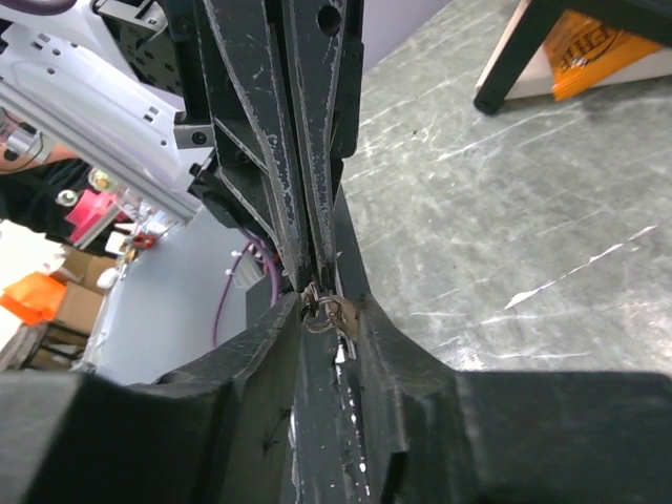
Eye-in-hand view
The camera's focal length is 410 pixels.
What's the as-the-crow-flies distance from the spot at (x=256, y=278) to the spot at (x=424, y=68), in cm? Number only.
36.4
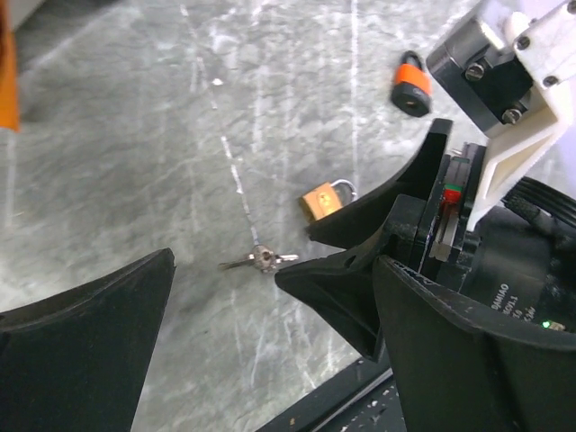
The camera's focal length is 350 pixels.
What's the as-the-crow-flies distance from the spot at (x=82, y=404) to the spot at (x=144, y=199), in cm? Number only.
16.4
